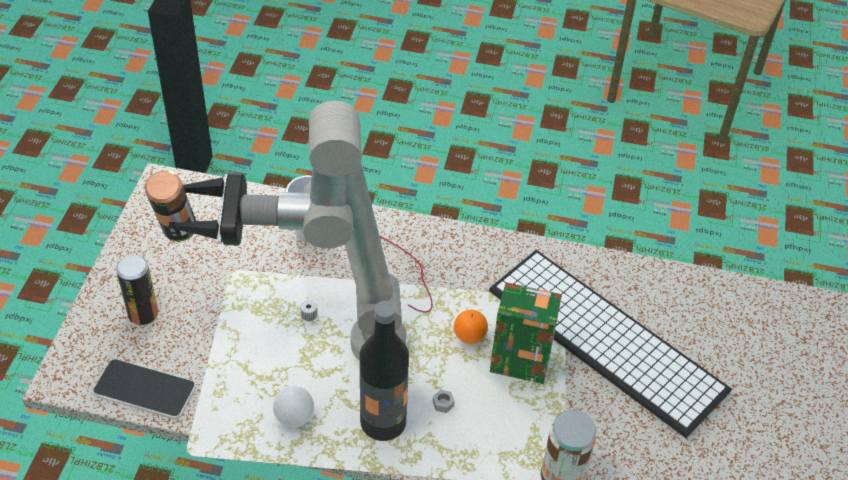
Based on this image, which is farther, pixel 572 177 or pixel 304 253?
pixel 572 177

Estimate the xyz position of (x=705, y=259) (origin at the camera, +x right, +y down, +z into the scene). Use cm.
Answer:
(81.7, 5.7, 340.3)

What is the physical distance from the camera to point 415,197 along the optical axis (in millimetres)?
3526

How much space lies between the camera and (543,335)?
1.885 meters

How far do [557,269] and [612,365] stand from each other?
224 mm

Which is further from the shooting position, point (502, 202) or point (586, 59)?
point (586, 59)

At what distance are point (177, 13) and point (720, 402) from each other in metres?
1.826

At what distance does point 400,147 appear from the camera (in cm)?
366.5

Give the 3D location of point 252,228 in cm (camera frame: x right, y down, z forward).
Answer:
(-32.1, -2.2, 219.5)

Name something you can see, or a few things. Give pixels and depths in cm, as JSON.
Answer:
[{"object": "gear", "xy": [308, 310], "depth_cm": 204.0}, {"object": "keyboard", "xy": [622, 348], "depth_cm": 201.8}]

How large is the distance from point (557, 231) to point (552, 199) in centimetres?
12.9

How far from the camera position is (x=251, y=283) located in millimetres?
2106

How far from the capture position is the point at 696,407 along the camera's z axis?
1944 mm

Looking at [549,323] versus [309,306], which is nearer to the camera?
[549,323]

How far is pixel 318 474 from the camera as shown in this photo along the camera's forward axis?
289.8cm

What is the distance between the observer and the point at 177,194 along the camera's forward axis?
1.665 m

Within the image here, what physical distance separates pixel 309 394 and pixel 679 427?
0.607 meters

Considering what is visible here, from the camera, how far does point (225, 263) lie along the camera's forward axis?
2.137 m
